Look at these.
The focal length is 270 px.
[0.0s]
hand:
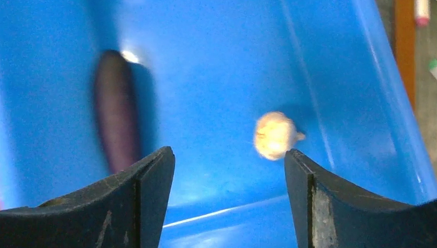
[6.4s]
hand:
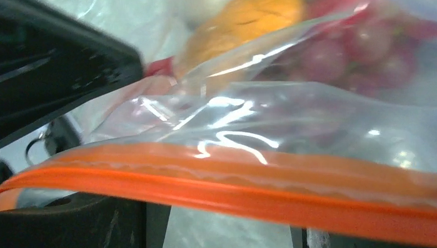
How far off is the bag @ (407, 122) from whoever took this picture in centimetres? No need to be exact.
13
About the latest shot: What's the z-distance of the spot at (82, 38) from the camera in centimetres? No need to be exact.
11
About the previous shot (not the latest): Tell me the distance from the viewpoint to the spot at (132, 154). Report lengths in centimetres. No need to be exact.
30
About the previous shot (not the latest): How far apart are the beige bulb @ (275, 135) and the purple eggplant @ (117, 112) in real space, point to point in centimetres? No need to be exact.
17
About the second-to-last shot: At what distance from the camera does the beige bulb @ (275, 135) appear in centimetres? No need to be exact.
26
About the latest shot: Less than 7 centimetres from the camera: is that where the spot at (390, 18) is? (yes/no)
no
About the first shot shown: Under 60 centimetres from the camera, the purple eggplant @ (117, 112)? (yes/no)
yes
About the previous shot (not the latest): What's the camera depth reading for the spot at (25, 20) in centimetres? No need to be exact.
25
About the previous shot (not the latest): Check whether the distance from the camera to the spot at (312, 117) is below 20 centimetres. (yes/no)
no
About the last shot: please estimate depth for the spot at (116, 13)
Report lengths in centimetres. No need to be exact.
27
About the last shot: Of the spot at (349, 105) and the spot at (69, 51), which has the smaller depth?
spot at (69, 51)
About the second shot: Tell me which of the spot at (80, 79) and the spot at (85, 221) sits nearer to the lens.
spot at (85, 221)
